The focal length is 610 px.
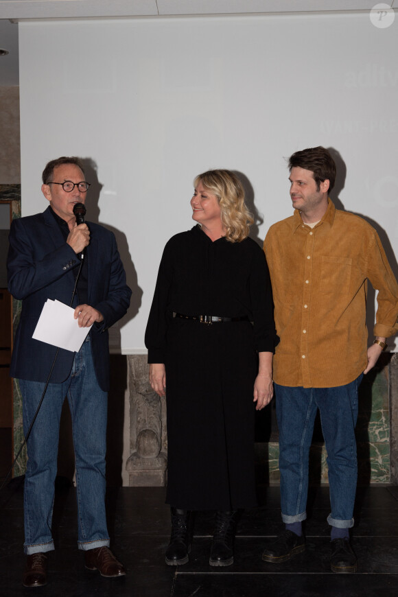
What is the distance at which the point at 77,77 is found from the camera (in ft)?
12.4

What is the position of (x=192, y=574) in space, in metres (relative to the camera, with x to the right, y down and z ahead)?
(-0.03, 1.17, 2.60)

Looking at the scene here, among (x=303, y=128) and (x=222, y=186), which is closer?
(x=222, y=186)

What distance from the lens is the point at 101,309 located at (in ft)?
8.49

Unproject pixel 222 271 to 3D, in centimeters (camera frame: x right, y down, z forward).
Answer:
(10, -12, 263)

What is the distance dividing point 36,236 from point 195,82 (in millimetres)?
1754

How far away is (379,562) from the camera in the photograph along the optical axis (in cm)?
272

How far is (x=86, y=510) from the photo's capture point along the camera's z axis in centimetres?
258

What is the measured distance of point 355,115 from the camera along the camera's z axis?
374cm

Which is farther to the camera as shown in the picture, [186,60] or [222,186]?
[186,60]

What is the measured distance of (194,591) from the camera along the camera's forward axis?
8.02ft

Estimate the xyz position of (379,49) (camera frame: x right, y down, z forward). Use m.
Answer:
(1.10, -1.53, 3.74)

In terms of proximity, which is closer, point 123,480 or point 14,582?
point 14,582

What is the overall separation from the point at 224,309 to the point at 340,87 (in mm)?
1913

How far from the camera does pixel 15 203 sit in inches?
192

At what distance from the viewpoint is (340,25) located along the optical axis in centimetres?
373

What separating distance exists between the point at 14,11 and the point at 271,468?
10.7 feet

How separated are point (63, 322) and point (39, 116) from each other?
1841 millimetres

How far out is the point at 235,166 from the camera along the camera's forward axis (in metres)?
3.78

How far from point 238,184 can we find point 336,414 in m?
1.09

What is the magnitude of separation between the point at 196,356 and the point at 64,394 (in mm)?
578
